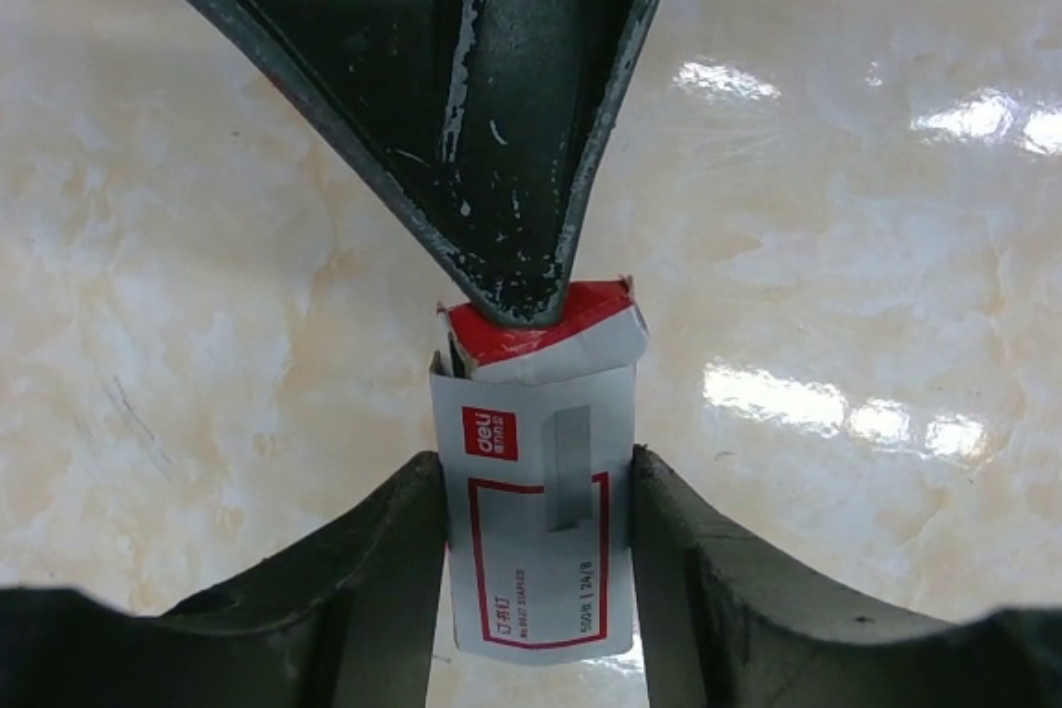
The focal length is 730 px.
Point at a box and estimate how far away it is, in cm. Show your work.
Position in the image: (531, 403)
Edge pixels: (444, 473), (628, 473)
Size in the image = 628 − 444 = 184 px
Real size ≈ 3.4 cm
Distance from the camera = focal length × real size / size in the image = 730 × 3.4 / 184 = 13.5 cm
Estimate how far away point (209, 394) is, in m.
0.230
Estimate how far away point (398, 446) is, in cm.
22.4
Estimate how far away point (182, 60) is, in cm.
21.6
